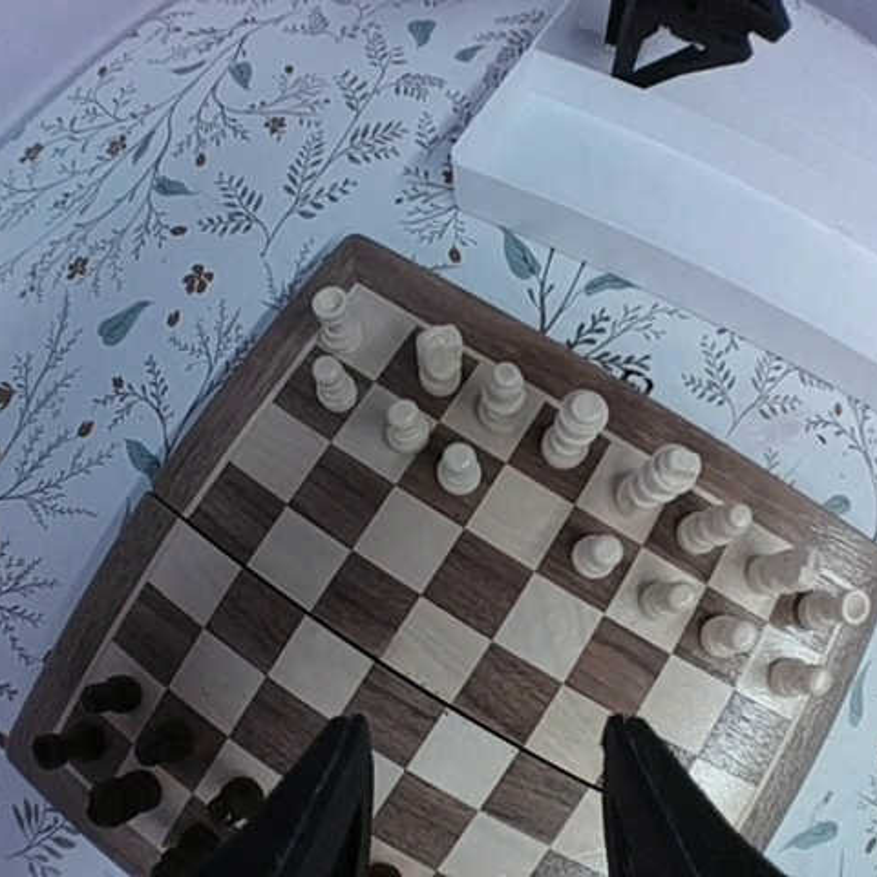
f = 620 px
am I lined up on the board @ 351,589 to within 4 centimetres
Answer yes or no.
No
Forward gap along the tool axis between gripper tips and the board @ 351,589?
Approx. 11.0 centimetres
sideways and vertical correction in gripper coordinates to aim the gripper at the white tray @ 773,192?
Right: 16.2 centimetres / up: 7.5 centimetres
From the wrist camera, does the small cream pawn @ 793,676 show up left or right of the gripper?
Right
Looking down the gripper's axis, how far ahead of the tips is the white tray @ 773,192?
Approx. 27.7 centimetres
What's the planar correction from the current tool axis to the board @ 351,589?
Left: 5.0 centimetres / down: 6.0 centimetres
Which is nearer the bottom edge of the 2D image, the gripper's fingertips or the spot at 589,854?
The spot at 589,854
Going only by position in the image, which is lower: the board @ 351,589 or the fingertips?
The fingertips
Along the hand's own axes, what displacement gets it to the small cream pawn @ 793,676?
Right: 11.4 centimetres / down: 8.3 centimetres / forward: 8.0 centimetres
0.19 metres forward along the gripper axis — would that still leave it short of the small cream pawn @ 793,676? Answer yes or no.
No
